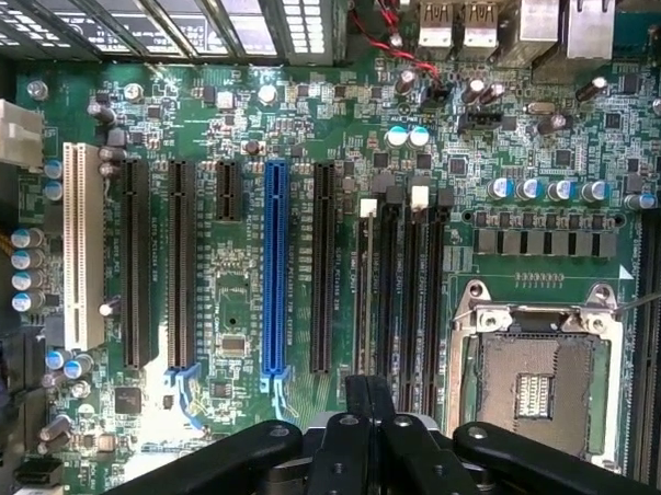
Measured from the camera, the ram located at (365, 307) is 18.9 centimeters away.
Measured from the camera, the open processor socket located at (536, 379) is 18.8 centimeters away.
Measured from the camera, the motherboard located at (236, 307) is 19.2 centimeters away.
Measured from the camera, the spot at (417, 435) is 10.0 centimeters away.
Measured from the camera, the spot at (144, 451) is 19.4 centimeters away.
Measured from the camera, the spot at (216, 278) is 19.2 centimeters away.
